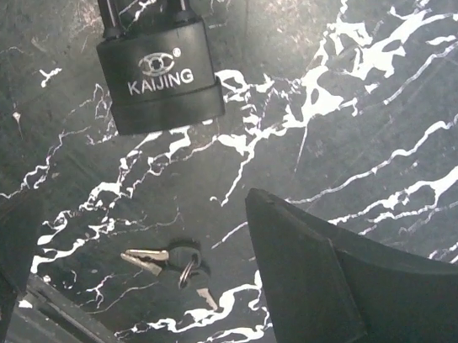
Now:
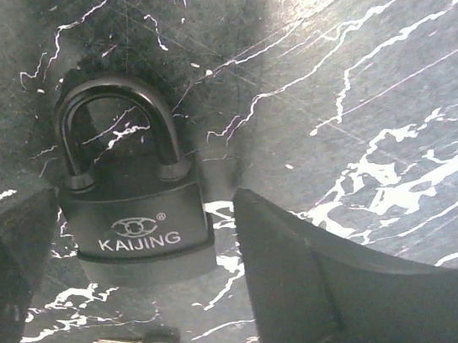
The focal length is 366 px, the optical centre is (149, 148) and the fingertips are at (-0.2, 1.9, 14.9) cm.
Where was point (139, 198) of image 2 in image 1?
[159, 33]
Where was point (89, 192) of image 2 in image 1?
[121, 39]
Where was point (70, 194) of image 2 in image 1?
[106, 42]
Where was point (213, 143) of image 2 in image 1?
[216, 9]
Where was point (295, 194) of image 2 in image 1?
[287, 58]
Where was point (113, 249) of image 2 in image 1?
[139, 91]
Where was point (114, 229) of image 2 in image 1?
[140, 67]
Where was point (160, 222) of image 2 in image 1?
[176, 58]
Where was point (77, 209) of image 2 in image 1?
[110, 52]
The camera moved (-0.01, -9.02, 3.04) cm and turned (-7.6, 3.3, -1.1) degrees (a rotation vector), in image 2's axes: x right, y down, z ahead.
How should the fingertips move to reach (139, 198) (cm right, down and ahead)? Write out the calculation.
Same point in image 1: (159, 33)
Lens distortion: small
With the camera's turn undone = (159, 33) rotated by (7.6, -3.3, 1.1) degrees = (141, -23)
Disparity in y = -23 - 198 = -221 px
Pixels from centre = -23 - 148 = -171 px
Depth = (focal length * move down - pixels from centre * move ahead) / disparity = (366 * (-9.02) - (-171) * 3.04) / (-221) = (-3301.32 - (-519.84)) / (-221) = -2781.48 / (-221) = 12.6 cm
Right of the camera = (x - centre x) * depth / focal length = (139 - 149) * 12.6 / 366 = -0.3 cm
Down from the camera = (y - centre y) * depth / focal length = (198 - 148) * 12.6 / 366 = 1.7 cm
From the fingertips = (right, down, depth) - fingertips = (-0.3, 1.7, 12.6) - (-0.2, 1.9, 14.9) = (-0.1, -0.2, -2.3) cm
Would the fingertips close on that exact spot? no
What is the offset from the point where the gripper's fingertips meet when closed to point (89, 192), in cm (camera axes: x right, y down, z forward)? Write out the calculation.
Same point in image 1: (121, 39)
Lens distortion: small
With the camera's turn undone = (121, 39) rotated by (7.6, -3.3, 1.1) degrees = (100, -18)
Disparity in y = -18 - 192 = -210 px
Pixels from centre = -18 - 148 = -166 px
Depth = (focal length * move down - pixels from centre * move ahead) / disparity = (366 * (-9.02) - (-166) * 3.04) / (-210) = (-3301.32 - (-504.64)) / (-210) = -2796.68 / (-210) = 13.3 cm
Right of the camera = (x - centre x) * depth / focal length = (89 - 149) * 13.3 / 366 = -2.2 cm
Down from the camera = (y - centre y) * depth / focal length = (192 - 148) * 13.3 / 366 = 1.6 cm
From the fingertips = (right, down, depth) - fingertips = (-2.2, 1.6, 13.3) - (-0.2, 1.9, 14.9) = (-2.0, -0.3, -1.6) cm
Would the fingertips close on that exact spot? maybe
